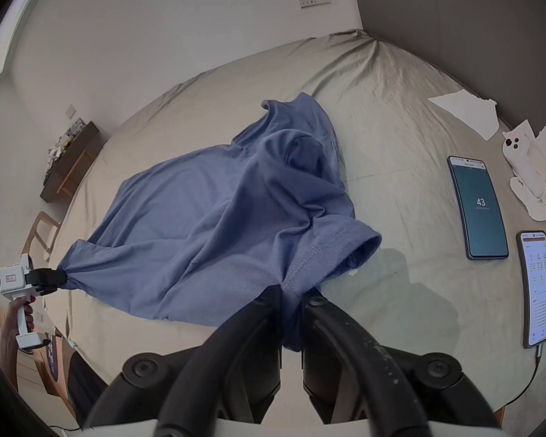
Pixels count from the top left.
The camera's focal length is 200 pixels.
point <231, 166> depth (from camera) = 35.3 cm
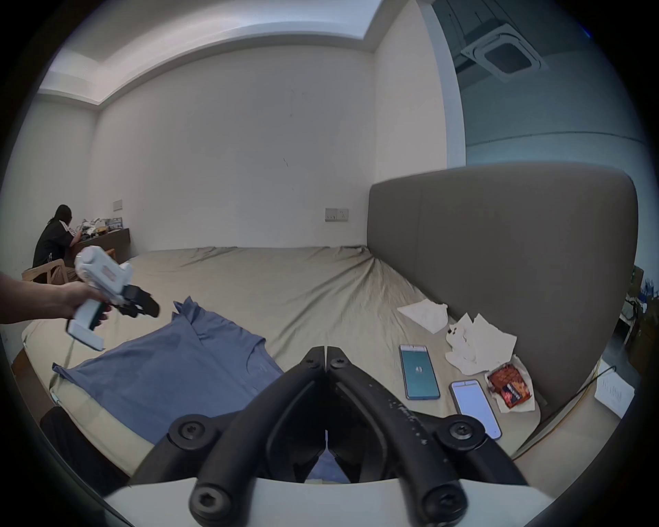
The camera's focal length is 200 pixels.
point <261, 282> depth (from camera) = 82.0 cm
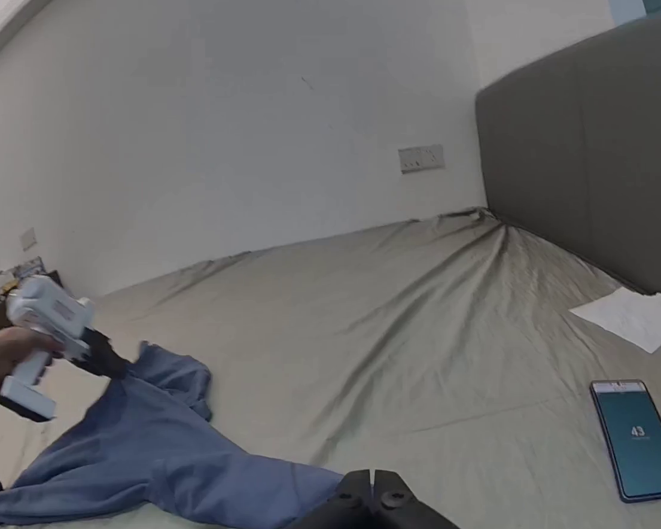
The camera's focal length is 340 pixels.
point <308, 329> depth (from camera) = 62.6 cm
